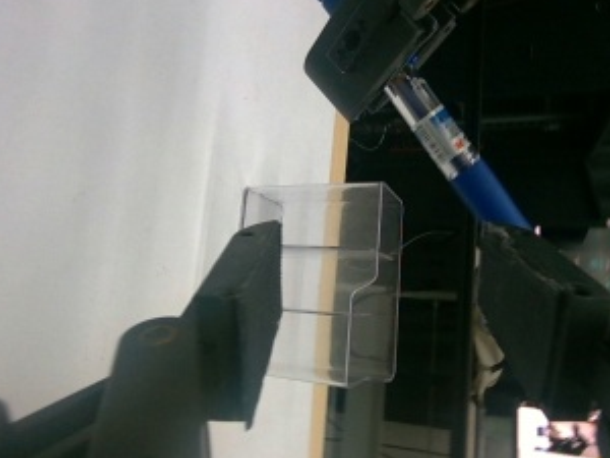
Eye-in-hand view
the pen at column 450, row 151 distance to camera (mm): 133
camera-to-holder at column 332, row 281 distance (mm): 279
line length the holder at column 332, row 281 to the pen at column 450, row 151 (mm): 160
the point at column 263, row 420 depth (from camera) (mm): 342
